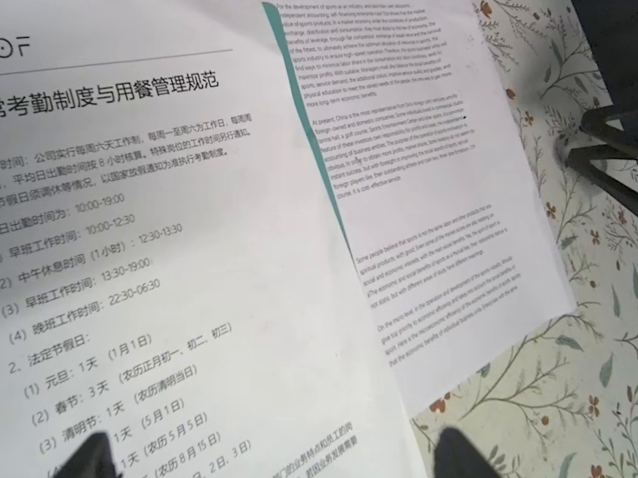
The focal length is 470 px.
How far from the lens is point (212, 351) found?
21.9cm

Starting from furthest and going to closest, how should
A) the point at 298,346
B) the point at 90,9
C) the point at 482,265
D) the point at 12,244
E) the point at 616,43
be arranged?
the point at 616,43
the point at 482,265
the point at 298,346
the point at 90,9
the point at 12,244

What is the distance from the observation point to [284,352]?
241 mm

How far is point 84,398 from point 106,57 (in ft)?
0.459

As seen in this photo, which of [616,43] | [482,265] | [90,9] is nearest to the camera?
[90,9]

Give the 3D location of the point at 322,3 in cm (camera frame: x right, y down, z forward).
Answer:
(0.1, -14.6, 30.0)

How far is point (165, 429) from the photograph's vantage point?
0.202m

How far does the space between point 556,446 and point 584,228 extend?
0.173 meters

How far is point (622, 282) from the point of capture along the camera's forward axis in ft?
1.481

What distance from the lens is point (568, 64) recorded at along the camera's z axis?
0.477 m

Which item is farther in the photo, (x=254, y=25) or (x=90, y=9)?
(x=254, y=25)

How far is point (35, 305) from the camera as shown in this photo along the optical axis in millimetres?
179

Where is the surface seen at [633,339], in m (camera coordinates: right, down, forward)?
(0.265, 0.077, 0.443)

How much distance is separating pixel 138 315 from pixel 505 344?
0.251 m

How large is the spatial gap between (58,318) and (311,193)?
14.0 cm

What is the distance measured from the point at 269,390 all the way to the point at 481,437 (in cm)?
15.5

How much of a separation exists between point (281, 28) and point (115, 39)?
0.337 feet

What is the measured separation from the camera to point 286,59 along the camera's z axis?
0.274 m

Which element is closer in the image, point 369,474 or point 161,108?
point 161,108

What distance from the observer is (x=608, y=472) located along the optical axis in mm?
386

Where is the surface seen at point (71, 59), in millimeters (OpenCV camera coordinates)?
(-113, -76, 197)

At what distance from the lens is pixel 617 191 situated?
1.298ft

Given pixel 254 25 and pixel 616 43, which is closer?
pixel 254 25
